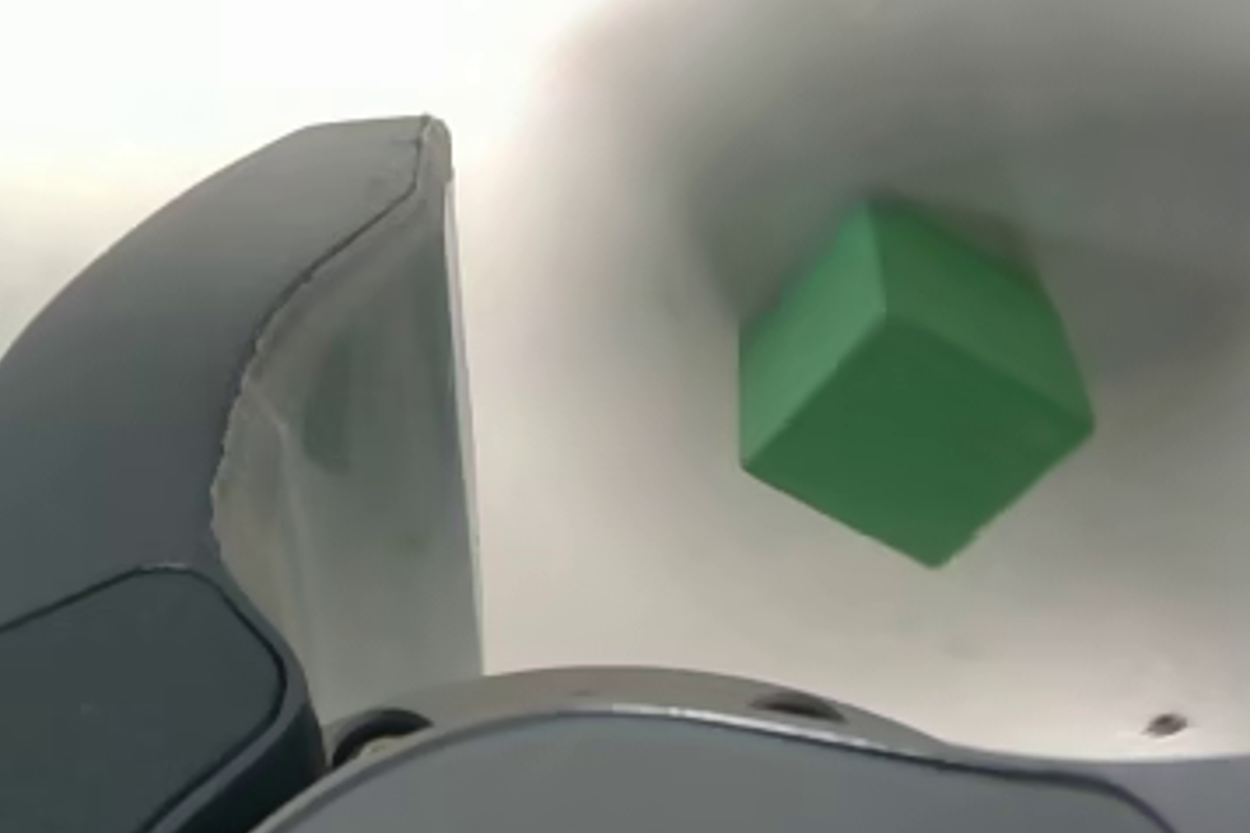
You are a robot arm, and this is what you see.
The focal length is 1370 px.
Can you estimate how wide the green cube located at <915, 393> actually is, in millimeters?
51 mm
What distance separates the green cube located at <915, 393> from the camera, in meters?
0.215 m
